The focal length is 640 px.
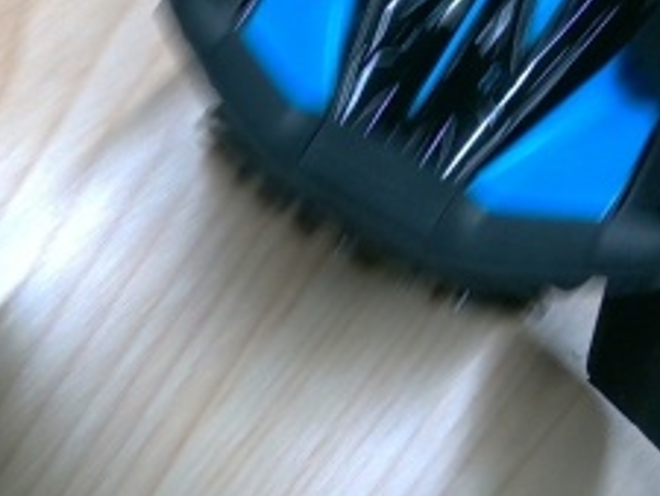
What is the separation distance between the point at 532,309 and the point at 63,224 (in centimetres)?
7.7

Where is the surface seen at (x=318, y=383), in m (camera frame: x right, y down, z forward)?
(-0.002, 0.020, 0.096)

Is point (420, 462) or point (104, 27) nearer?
point (420, 462)

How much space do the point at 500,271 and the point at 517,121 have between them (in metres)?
0.019

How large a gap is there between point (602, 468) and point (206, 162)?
0.077 metres

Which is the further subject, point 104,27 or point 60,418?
point 104,27

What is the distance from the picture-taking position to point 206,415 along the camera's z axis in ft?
0.299

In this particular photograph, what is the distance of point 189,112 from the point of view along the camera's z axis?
0.111 m

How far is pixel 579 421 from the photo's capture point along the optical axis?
10.1 cm

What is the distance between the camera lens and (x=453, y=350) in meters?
0.102

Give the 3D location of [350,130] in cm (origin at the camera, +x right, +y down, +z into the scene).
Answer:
(0.2, -1.4, 7.9)

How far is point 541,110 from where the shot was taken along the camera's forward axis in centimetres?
8.1

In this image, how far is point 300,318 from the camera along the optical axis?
0.326 ft

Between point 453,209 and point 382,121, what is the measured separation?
0.045 ft

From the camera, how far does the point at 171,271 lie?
9.9cm

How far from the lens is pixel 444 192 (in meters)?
0.077

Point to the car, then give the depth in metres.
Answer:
(479, 83), 0.082 metres
